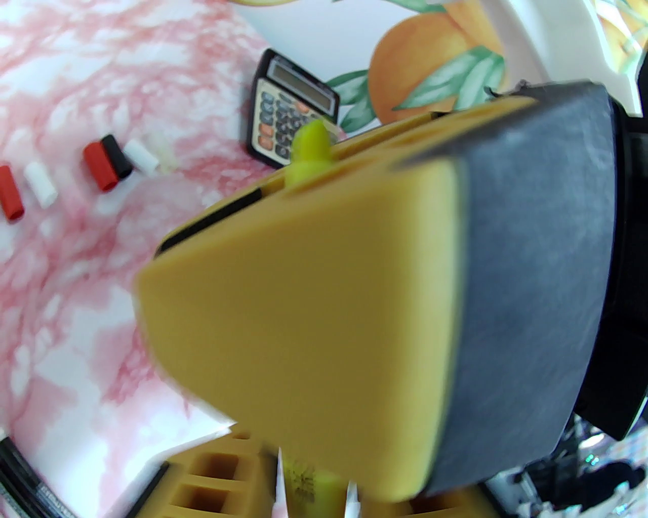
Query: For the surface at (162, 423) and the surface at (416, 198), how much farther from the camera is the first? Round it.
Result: by 15 centimetres
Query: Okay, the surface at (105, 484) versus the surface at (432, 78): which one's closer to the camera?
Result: The surface at (105, 484), by the look of it.
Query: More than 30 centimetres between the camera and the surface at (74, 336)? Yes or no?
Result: no
